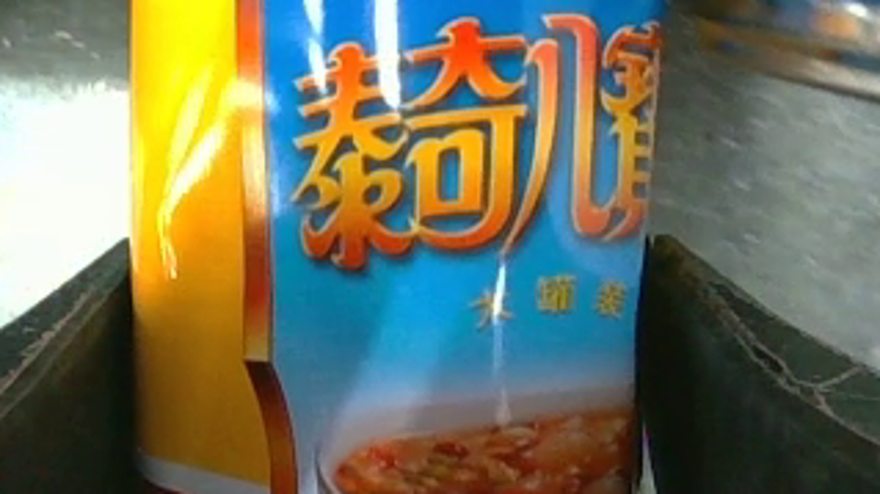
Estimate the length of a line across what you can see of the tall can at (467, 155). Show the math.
Real span ≈ 5.2 cm
Edge pixels: (136, 155), (652, 155)
Apparent span = 652 - 136 = 516 px
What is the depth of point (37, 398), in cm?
9.5
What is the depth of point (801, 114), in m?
0.16
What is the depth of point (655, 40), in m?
0.11
